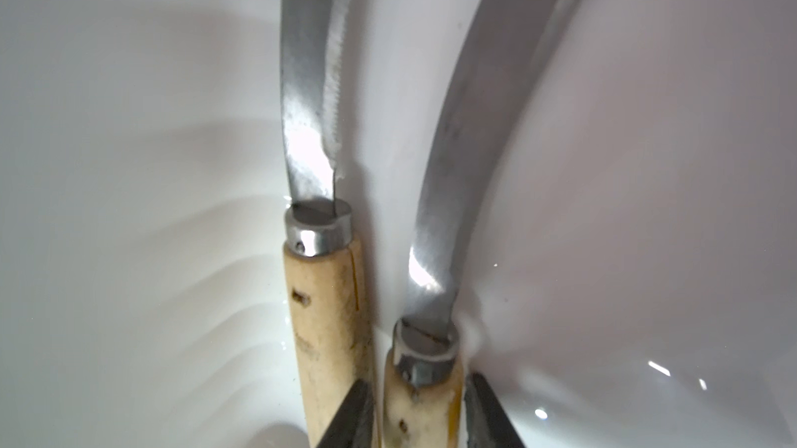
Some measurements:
How far off is the inner sickle at 418,436 from the hand's fingertips? Reply in plain English.
It's 12mm.
